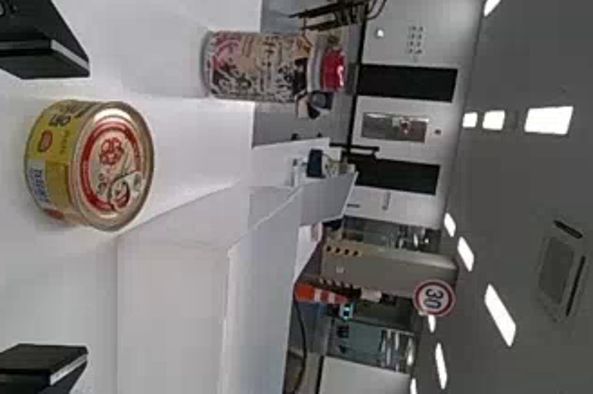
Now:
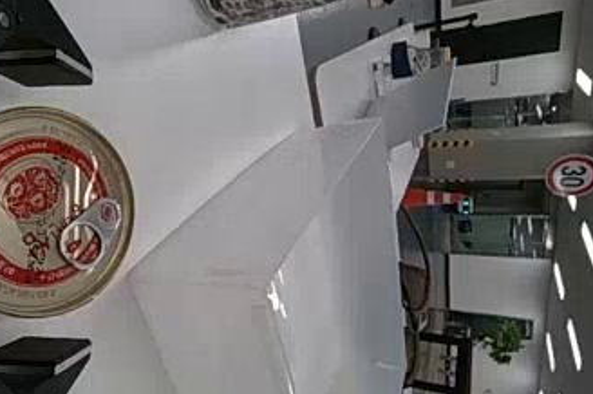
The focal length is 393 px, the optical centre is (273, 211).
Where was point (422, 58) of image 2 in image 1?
[332, 167]
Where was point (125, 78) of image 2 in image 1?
[152, 107]
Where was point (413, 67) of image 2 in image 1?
[324, 172]
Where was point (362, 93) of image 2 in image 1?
[281, 180]
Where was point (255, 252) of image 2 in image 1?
[217, 236]
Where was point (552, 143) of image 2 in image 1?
[421, 269]
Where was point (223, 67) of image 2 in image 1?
[204, 121]
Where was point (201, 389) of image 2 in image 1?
[143, 339]
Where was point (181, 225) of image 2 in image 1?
[154, 217]
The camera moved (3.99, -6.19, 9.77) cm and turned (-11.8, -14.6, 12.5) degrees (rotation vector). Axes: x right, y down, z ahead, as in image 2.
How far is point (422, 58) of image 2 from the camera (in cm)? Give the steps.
Same point in image 1: (332, 167)
Lens distortion: small
Corrected for the turn = (332, 167) rotated by (11.8, 14.6, -12.5) degrees = (424, 50)
Shift in y = 50 − 58 = -8 px, too small to triangulate
Depth by eye ≈ 142.1 cm
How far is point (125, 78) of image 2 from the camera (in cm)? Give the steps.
Same point in image 1: (152, 107)
Lens distortion: small
Corrected for the turn = (152, 107) rotated by (11.8, 14.6, -12.5) degrees = (222, 42)
Shift in x = 222 − 125 = 97 px
Pixels from centre = 222 − 273 = -51 px
Depth = (focal length × move right − pixels from centre × move ahead) / shift = (393 × 3.99 − (-51) × 9.77) / 97 = (1568.07 − (-498.27)) / 97 = 2066.34 / 97 = 21.3 cm
